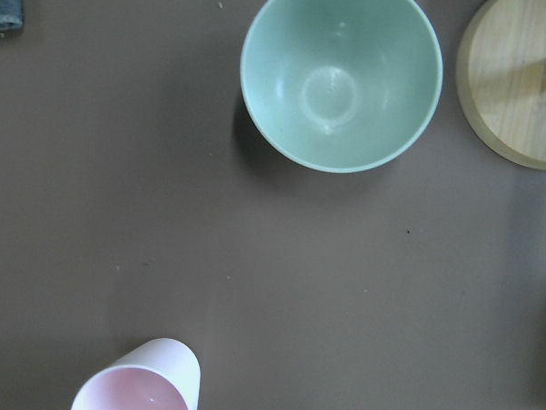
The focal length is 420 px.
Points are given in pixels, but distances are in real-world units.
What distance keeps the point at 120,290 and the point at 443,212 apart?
266 mm

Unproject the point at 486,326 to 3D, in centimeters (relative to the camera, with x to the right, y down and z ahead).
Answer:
(17.0, 9.7, 33.3)

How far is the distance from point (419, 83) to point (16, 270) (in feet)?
1.12

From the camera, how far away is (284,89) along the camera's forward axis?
32.0 cm

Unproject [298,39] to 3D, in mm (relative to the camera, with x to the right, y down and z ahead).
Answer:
(19, -122, 306)

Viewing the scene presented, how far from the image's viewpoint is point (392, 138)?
29.3 centimetres

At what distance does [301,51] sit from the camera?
31.4cm

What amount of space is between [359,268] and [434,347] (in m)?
0.09

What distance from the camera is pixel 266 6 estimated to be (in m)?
0.27

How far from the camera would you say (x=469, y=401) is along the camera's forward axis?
13.13 inches

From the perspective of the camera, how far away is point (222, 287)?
1.096 ft

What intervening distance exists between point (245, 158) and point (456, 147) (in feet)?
0.55

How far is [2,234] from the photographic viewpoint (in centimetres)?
33.5

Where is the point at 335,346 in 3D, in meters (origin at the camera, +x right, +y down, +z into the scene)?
(0.050, 0.113, 0.334)

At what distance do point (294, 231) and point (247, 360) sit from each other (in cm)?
11.1

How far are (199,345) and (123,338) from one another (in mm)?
62

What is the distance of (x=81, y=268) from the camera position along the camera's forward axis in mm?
335

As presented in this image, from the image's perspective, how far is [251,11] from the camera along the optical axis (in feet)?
1.08
